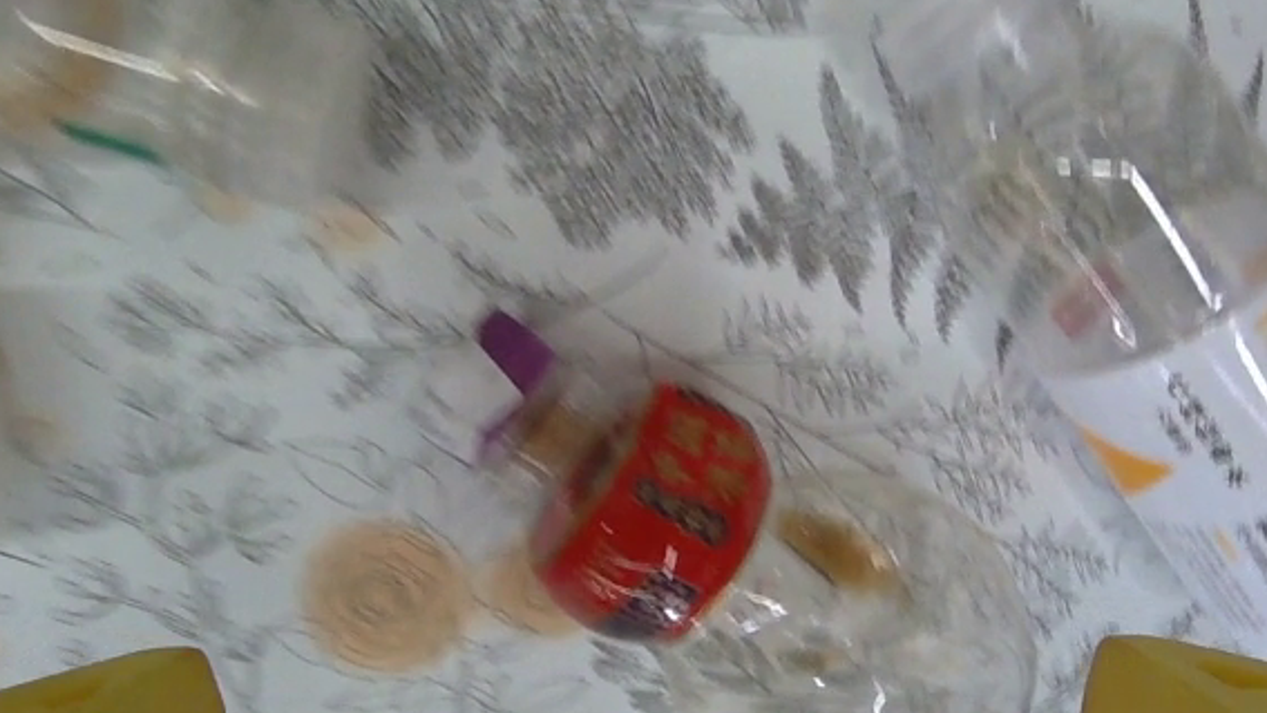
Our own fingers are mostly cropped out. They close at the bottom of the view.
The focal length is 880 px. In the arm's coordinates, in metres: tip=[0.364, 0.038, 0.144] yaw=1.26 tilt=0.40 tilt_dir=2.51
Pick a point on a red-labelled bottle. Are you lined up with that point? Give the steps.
Red-labelled bottle: pixel (653, 506)
Spot straight below the gripper: (596, 518)
Gap right in the picture ~ 0.011 m
Gap up in the picture ~ 0.001 m
Picture right, in the arm's axes = (cos(yaw), sin(yaw)) = (cos(1.26), sin(1.26)) = (0.306, 0.952)
Picture up, in the arm's axes = (-sin(yaw), cos(yaw)) = (-0.952, 0.306)
Move = gap right * picture right + gap up * picture up = 0.011 * (0.306, 0.952) + 0.001 * (-0.952, 0.306) = (0.002, 0.011) m
Target = tip + move = (0.364, 0.038) + (0.002, 0.011) = (0.366, 0.049) m
Distance to move = sqrt(0.002**2 + 0.011**2) = 0.011 m
Lined up (within 0.02 m)? 0.011 < 0.02, so yes
